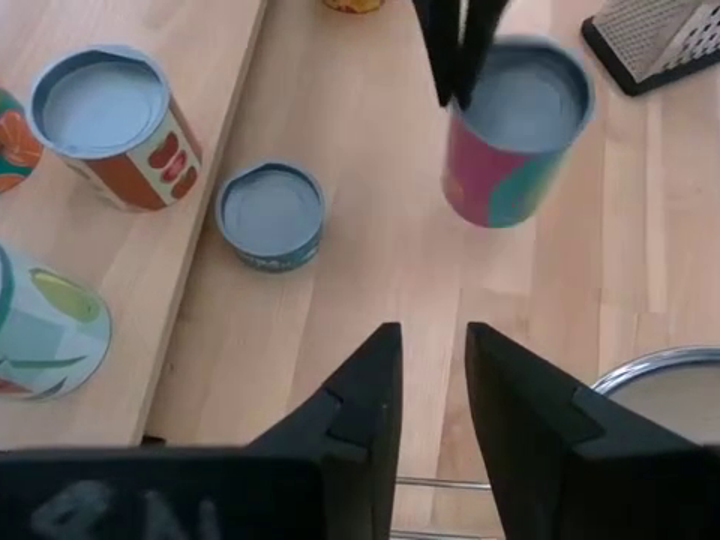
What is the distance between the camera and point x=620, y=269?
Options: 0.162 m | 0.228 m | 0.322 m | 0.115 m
0.322 m
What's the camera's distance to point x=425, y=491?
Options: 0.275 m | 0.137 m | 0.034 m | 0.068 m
0.275 m
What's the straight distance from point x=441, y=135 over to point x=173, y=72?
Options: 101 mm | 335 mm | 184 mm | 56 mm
184 mm
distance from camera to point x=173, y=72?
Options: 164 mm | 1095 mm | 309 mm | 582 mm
309 mm
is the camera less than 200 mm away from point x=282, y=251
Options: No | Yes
No
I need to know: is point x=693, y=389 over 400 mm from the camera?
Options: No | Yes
No
